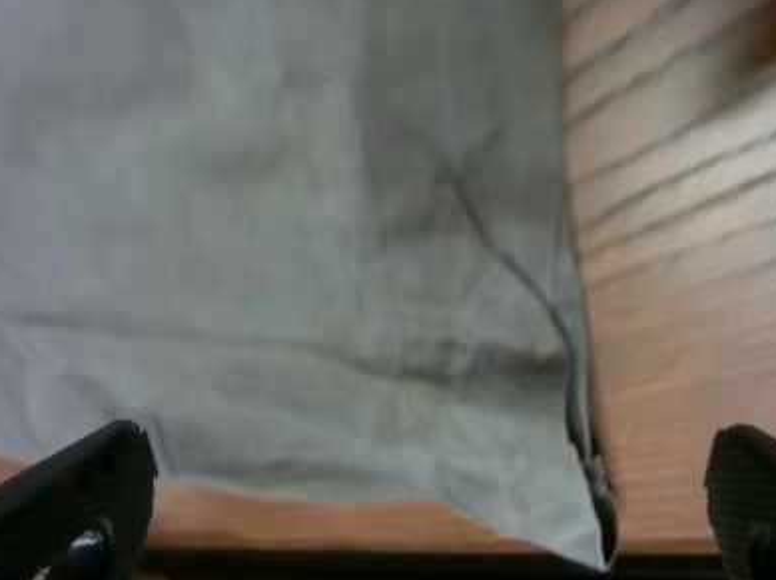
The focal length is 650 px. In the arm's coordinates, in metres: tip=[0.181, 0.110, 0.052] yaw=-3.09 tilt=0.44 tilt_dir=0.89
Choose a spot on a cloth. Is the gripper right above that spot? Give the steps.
Cloth: pixel (180, 166)
Spot straight below the gripper: (517, 192)
Offset right in the picture: about -0.088 m
Offset up in the picture: about -0.013 m (as if seen from straight overhead; perspective puts the point's pixel above the landing spot)
Picture right, in the arm's axes = (cos(yaw), sin(yaw)) = (cos(-3.09), sin(-3.09)) = (-0.999, -0.052)
Picture up, in the arm's axes = (-sin(yaw), cos(yaw)) = (0.052, -0.999)
Move = offset right * picture right + offset up * picture up = -0.088 * (-0.999, -0.052) + (-0.013) * (0.052, -0.999) = (0.087, 0.018) m
Target = tip + move = (0.181, 0.110) + (0.087, 0.018) = (0.268, 0.128) m
Length of the move = sqrt(0.087^2 + 0.018^2) = 0.089 m
Lined up (within 0.02 m)? 0.089 >= 0.02, so no
